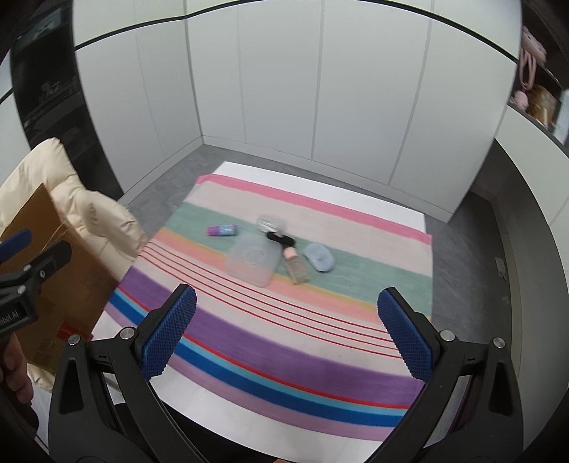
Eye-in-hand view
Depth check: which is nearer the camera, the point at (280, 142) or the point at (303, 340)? the point at (303, 340)
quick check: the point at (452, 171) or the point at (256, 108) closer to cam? the point at (452, 171)
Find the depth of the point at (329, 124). 102.8 cm
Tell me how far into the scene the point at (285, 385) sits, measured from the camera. 23.9 cm
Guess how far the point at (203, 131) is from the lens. 146.6 cm
